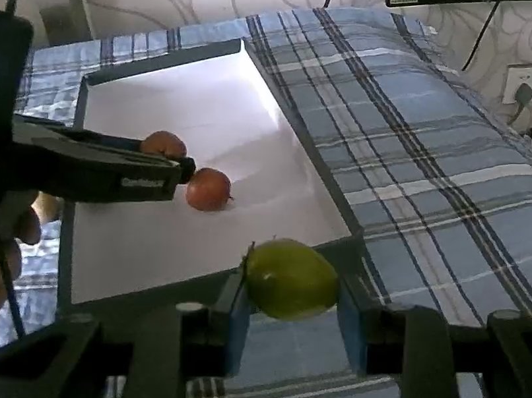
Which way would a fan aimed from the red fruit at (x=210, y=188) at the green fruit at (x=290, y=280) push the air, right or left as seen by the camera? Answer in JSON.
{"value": "right"}

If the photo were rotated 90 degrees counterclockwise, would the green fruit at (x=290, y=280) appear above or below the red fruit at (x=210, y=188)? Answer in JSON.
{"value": "above"}

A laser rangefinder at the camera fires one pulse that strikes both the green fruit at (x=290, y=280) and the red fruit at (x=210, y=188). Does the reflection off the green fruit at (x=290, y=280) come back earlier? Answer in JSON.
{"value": "yes"}

